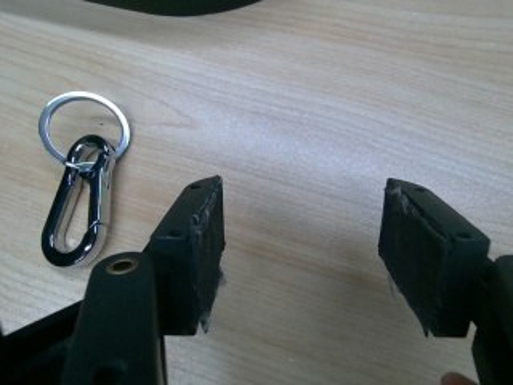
Along whichever side is longest, how long is the carabiner?
Answer:
I'd say 5 cm.
How far away from the viewer does the carabiner sit?
Answer:
Estimated at 12 cm.
need width of the carabiner
Answer:
The carabiner: about 2 cm.
